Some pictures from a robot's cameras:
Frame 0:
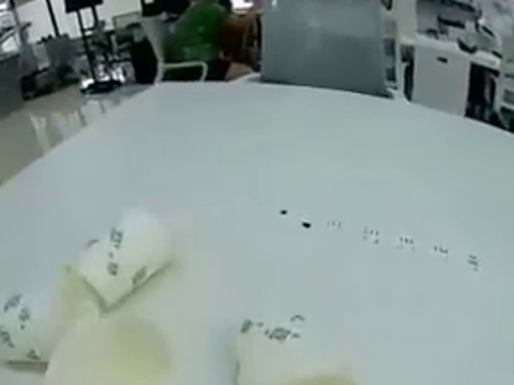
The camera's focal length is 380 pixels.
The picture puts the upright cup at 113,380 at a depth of 0.16 meters.
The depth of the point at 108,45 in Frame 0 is 4.05 meters.
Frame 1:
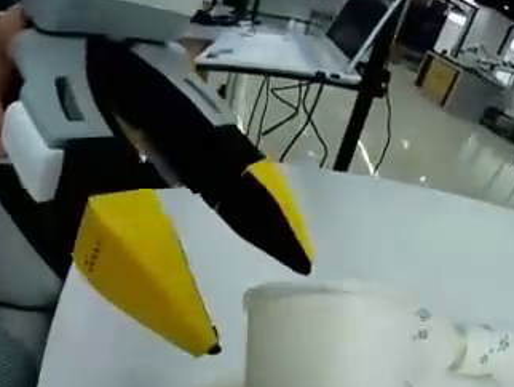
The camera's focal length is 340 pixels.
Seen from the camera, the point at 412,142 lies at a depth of 2.70 meters.
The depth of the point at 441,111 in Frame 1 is 3.93 meters.
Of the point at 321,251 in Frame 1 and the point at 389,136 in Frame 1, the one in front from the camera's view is the point at 321,251 in Frame 1.
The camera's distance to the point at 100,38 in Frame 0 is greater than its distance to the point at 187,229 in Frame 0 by 3.61 meters.
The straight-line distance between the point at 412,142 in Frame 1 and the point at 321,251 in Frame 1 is 2.68 meters.
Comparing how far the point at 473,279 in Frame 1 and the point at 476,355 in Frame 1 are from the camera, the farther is the point at 473,279 in Frame 1.
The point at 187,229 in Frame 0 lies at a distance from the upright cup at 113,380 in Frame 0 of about 0.25 meters.
